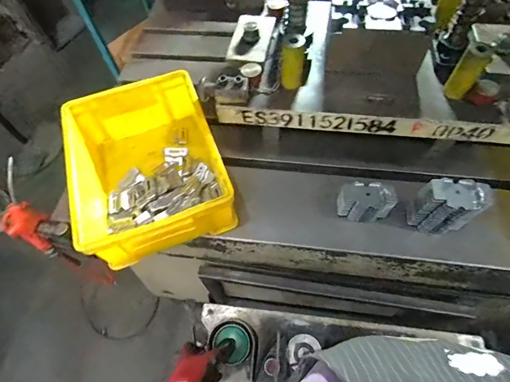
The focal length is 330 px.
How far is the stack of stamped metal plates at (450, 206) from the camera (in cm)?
56.7
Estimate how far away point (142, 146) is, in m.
0.58
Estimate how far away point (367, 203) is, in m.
0.58
